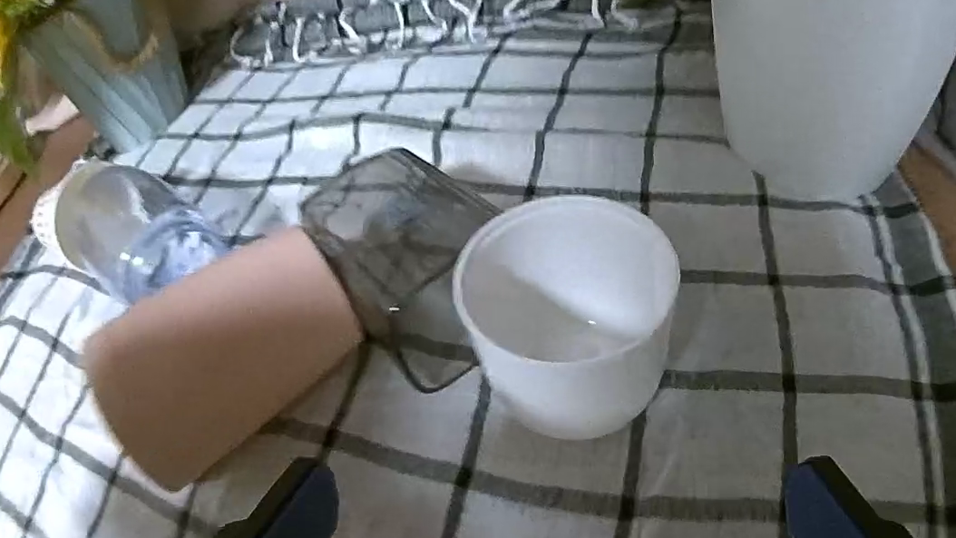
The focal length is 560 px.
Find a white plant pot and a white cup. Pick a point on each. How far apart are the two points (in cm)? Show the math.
White plant pot: at (841, 16), depth ≈ 18.1 cm
White cup: at (563, 290), depth ≈ 21.6 cm
Gap across the image ≈ 15.6 cm
Depth gap = 21.6 - 18.1 = 3.5 cm
Total distance = sqrt(gap across the image^2 + depth gap^2) = sqrt(15.6^2 + 3.5^2) = 16.0 cm
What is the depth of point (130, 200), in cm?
22.4
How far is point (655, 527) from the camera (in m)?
0.17
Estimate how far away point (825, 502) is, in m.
0.09
